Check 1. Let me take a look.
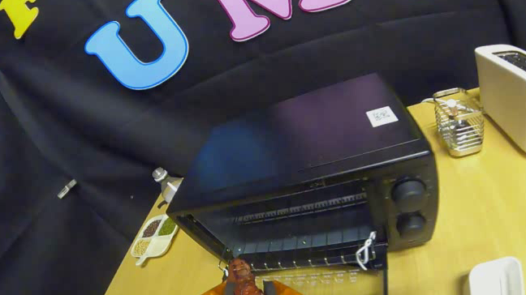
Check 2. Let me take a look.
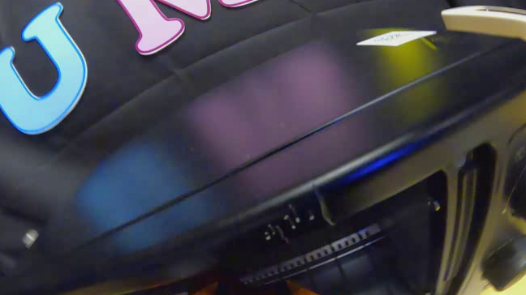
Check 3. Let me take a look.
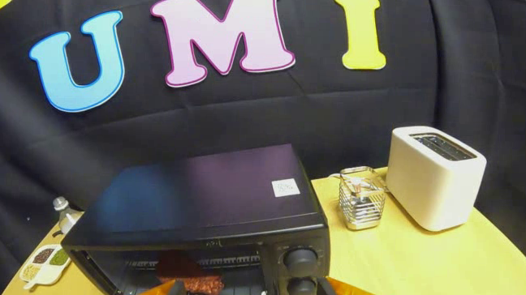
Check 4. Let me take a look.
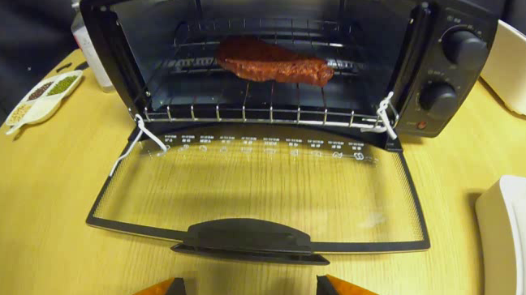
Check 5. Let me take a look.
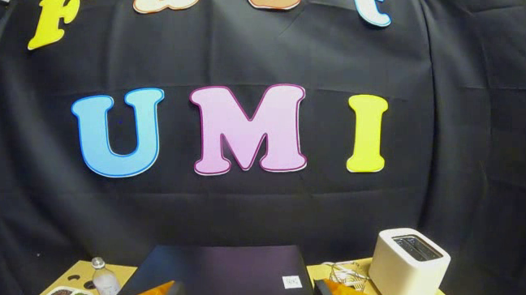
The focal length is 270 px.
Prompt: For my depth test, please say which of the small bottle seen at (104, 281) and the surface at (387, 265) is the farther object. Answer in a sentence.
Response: The surface at (387, 265) lies farther out.

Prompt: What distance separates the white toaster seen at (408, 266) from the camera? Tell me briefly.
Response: Maybe 42.8 cm.

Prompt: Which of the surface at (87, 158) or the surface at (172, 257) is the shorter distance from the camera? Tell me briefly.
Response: The surface at (172, 257), I think.

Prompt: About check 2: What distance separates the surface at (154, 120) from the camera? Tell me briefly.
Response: Roughly 53.7 cm from the viewpoint.

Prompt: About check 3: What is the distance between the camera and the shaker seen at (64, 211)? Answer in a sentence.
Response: The camera is 36.9 cm from the shaker seen at (64, 211).

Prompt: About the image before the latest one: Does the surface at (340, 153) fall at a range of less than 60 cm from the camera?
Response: Yes.

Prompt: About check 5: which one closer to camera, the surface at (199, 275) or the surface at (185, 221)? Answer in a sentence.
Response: The surface at (199, 275) is closer to the camera.

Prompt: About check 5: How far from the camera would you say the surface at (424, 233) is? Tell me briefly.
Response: 91.2 cm or so.

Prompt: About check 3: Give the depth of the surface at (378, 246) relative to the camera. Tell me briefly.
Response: Approximately 39.6 cm.

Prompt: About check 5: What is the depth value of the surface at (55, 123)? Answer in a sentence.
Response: It's about 72.9 cm away.

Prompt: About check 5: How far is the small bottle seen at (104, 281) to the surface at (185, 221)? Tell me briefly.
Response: Somewhere around 39.4 cm.

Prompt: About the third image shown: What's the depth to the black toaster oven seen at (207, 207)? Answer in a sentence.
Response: The camera is 28.4 cm from the black toaster oven seen at (207, 207).

